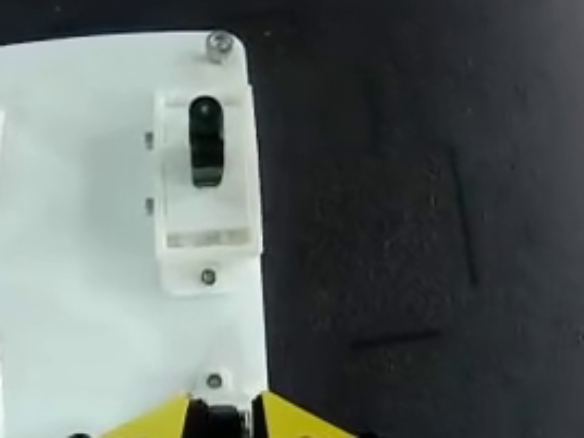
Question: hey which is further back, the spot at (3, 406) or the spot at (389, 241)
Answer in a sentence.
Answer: The spot at (389, 241) is farther.

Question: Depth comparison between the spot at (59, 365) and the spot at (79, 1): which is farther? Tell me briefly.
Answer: The spot at (79, 1), I'd say.

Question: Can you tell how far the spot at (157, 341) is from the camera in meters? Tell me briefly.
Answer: Maybe 0.131 m.

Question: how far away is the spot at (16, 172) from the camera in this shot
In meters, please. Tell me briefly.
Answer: 0.131 m.

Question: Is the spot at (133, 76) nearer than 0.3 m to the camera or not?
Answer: Yes

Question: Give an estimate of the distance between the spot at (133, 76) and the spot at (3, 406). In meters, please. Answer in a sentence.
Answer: The distance is about 0.119 m.

